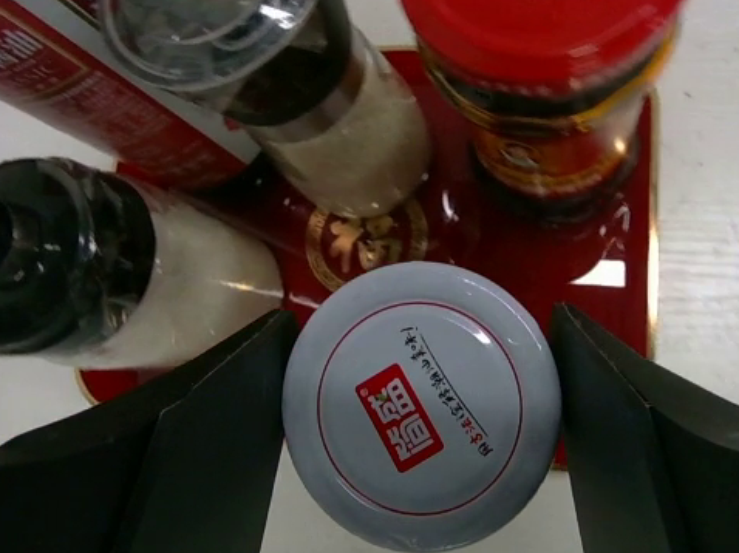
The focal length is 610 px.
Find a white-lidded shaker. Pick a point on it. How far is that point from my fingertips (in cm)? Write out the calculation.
Where the fingertips would meet: at (422, 320), depth: about 14.9 cm
White-lidded shaker: at (412, 407), depth: about 13.1 cm
Forward = object depth - fingertip depth = 13.1 - 14.9 = -1.8 cm
Right of the fingertips: about -0.2 cm
Down from the fingertips: about 1.6 cm
Total distance = sqrt(forward^2 + right^2 + down^2) = sqrt((-1.8)^2 + (-0.2)^2 + 1.6^2) = 2.4 cm
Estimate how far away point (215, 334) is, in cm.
22.5
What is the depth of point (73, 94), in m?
0.176
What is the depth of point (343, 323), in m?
0.138
